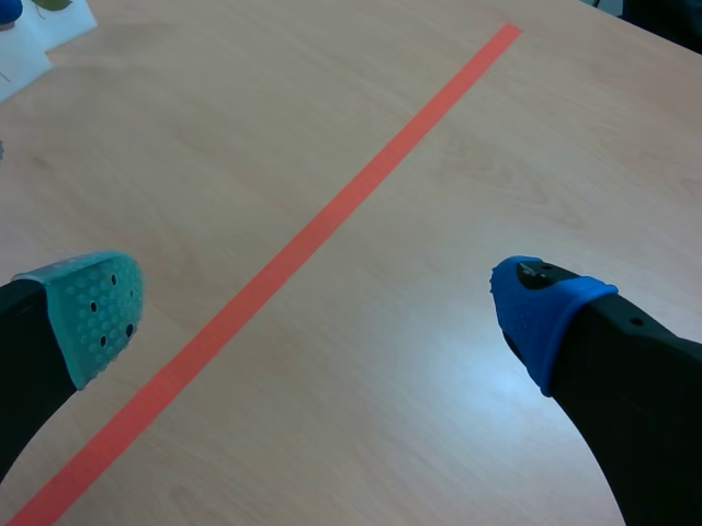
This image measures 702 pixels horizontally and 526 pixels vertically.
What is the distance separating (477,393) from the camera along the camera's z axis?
0.283m

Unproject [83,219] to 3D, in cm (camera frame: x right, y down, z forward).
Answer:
(-21.4, -3.2, 33.2)

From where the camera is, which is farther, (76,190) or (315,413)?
(76,190)

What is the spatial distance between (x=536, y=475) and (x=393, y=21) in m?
0.457

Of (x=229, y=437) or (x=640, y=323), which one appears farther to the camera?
(x=229, y=437)

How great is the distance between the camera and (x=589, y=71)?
43.5 cm

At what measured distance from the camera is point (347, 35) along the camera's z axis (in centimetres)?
45.6

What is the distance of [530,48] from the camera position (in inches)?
17.75

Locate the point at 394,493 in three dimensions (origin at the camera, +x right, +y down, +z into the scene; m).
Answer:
(0.022, 0.140, 0.255)

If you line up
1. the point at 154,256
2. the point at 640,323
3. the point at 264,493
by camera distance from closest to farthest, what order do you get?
the point at 640,323
the point at 264,493
the point at 154,256

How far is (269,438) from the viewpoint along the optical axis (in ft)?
0.883

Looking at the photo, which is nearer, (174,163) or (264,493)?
(264,493)

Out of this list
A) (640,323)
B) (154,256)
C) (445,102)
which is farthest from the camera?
(445,102)

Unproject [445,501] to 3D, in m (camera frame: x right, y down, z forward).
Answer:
(0.053, 0.144, 0.254)

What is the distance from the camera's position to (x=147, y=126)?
37.8cm

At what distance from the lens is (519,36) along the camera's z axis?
1.513ft

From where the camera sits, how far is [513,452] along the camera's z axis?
0.267m

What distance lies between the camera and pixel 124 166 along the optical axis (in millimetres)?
357

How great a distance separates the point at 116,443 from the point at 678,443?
294mm

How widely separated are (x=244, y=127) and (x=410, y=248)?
0.617ft

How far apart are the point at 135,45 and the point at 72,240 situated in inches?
8.86

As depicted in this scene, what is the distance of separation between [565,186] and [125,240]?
36.1 centimetres
